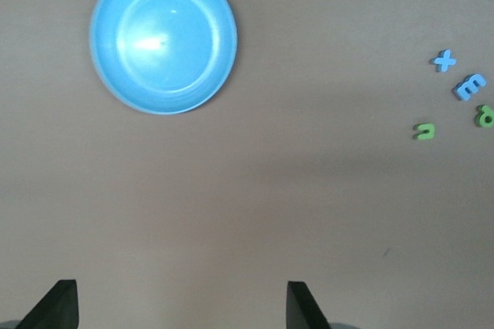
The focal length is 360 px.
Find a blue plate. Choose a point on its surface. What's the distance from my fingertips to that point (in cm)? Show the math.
Where the fingertips would meet: at (181, 301), depth ≈ 16.4 cm
Blue plate: at (163, 39), depth ≈ 50.2 cm
Forward = object depth - fingertip depth = 50.2 - 16.4 = 33.8 cm
Right of the fingertips ≈ -4.8 cm
Down from the fingertips ≈ -24.4 cm
Distance = √(forward² + right² + down²) = √(33.8² + (-4.8)² + (-24.4)²) = 42.0 cm
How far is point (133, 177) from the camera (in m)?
0.566
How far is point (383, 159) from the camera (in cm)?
54.8
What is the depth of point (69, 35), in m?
0.509
